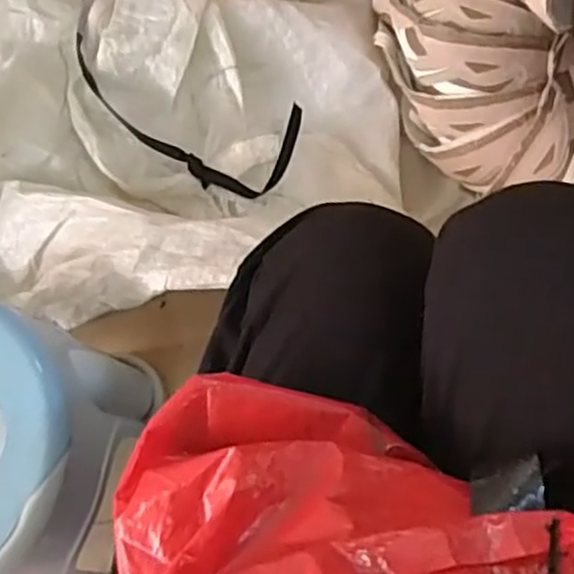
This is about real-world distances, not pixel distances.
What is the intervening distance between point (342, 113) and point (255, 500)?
0.57 m

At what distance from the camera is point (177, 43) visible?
72.5 cm

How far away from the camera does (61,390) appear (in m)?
0.53

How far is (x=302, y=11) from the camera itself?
0.74 meters

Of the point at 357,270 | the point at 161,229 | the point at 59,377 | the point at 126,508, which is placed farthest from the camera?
the point at 161,229

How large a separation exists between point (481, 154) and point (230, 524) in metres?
0.49

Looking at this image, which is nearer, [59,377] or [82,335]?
[59,377]

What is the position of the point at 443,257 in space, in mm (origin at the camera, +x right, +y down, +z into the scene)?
(73, -14, 335)

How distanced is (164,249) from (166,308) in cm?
16.5

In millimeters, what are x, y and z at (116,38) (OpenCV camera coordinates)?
(-170, -249, 721)

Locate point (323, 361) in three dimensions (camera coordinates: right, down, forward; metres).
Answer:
(0.018, 0.036, 0.358)

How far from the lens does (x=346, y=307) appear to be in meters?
0.36

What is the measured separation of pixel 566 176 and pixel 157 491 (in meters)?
0.49

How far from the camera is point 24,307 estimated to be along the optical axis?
2.331ft

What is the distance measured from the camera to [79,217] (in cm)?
66.2

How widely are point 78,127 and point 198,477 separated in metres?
0.52

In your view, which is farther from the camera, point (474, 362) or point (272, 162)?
point (272, 162)

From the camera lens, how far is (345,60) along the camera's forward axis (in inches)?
29.70

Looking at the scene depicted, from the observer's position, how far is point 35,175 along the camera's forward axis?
0.74 meters

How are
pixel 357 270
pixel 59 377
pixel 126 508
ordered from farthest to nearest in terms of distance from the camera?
pixel 59 377
pixel 357 270
pixel 126 508

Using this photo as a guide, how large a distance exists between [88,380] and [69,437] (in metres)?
0.05

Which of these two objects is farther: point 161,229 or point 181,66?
point 181,66

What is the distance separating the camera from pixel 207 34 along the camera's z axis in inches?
28.83
